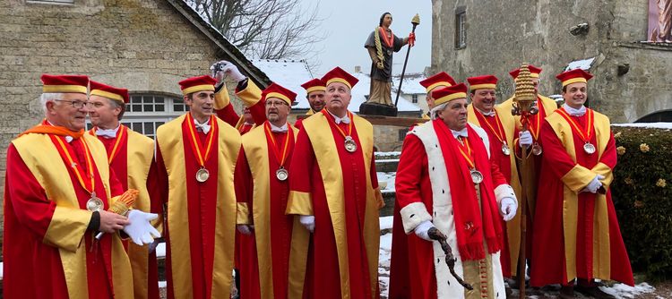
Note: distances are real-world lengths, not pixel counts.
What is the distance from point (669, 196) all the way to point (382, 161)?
7.02 metres

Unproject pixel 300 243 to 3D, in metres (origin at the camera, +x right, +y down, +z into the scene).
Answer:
(-0.30, 0.80, 4.44)

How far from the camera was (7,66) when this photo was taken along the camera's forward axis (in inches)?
364

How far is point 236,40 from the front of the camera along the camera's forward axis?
2375 cm

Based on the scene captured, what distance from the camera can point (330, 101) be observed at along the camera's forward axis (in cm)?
454

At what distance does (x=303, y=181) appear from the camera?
4266 millimetres

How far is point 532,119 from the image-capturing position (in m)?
5.37

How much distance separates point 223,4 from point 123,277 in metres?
20.4

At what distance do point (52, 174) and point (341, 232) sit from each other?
2.16 metres

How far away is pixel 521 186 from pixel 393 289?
1767 mm

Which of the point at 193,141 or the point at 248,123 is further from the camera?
the point at 248,123

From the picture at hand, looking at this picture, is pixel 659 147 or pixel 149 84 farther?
pixel 149 84

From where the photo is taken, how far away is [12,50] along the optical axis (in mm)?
9219

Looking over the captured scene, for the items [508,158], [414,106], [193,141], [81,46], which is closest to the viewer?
[193,141]

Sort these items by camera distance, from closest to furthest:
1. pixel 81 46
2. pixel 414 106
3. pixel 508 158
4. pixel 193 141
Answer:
pixel 193 141, pixel 508 158, pixel 81 46, pixel 414 106

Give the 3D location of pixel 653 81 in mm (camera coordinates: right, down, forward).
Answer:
(8923, -1900, 14750)

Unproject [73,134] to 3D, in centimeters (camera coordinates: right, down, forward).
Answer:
(-162, -9, 322)

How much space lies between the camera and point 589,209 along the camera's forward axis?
497 centimetres

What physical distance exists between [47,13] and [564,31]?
43.0ft

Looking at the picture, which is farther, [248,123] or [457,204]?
[248,123]

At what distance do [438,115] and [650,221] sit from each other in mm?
3068

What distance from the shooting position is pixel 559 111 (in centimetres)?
512

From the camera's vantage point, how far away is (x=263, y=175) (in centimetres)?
455
